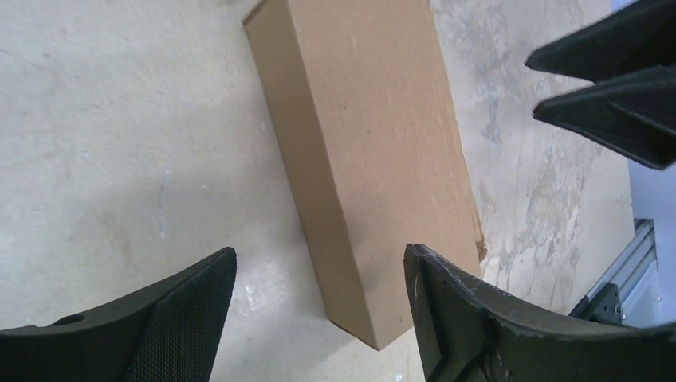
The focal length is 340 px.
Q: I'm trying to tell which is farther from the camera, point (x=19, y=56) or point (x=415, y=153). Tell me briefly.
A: Of the two, point (x=19, y=56) and point (x=415, y=153), the farther is point (x=415, y=153).
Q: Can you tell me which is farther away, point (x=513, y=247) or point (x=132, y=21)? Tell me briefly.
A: Out of point (x=513, y=247) and point (x=132, y=21), the one further from the camera is point (x=513, y=247).
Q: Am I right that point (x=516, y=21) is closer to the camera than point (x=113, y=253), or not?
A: Nope.
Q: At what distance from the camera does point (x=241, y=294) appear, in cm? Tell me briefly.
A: Along the camera's viewing axis, point (x=241, y=294) is 18.7 cm out.
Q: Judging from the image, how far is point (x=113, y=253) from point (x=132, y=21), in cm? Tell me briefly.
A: From point (x=113, y=253) to point (x=132, y=21) it is 10.7 cm.
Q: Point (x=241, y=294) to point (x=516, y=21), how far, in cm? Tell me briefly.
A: The distance of point (x=241, y=294) from point (x=516, y=21) is about 36.3 cm.
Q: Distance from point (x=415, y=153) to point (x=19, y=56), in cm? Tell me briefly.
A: Going straight from point (x=19, y=56) to point (x=415, y=153) covers 18.0 cm.
